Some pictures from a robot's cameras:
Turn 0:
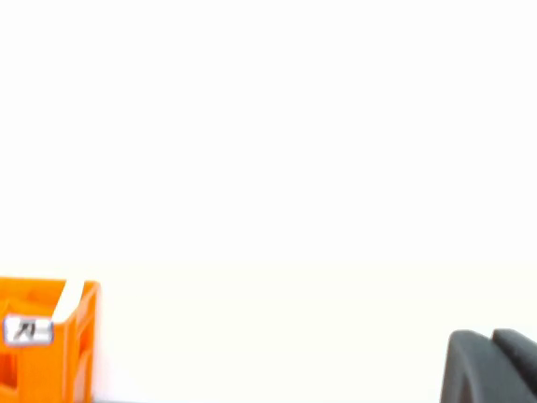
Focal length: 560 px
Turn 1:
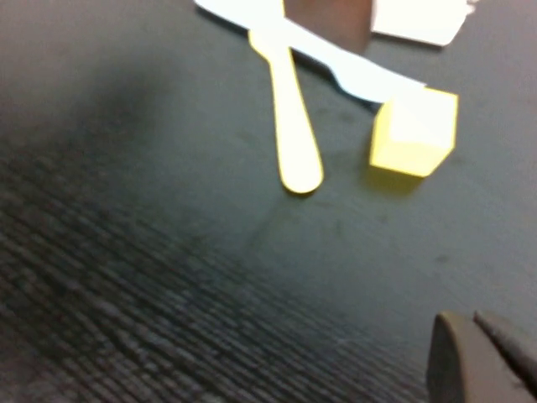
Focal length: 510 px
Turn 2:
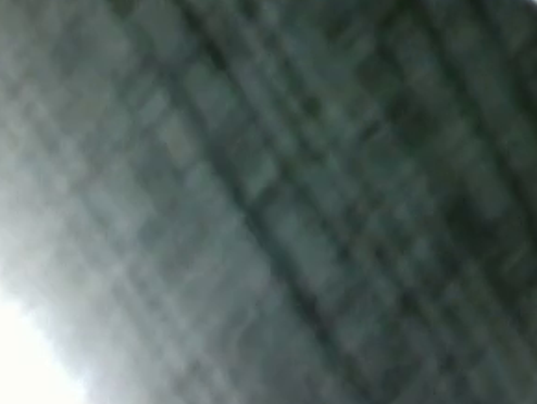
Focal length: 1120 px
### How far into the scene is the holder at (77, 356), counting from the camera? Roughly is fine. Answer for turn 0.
20 in.

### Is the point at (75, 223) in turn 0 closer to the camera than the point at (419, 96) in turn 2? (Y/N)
N.

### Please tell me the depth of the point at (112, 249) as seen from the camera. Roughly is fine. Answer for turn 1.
11 in.

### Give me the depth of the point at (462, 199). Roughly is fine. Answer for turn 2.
5 in.

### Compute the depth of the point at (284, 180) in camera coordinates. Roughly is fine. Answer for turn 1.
12 in.

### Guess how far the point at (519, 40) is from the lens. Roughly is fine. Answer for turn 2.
4 in.

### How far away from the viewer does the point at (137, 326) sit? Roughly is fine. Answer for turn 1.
10 in.

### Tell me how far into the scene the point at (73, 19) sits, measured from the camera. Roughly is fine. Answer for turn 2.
5 in.

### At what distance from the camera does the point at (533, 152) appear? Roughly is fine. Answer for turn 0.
23 in.

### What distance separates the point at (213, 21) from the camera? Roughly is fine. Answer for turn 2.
5 in.

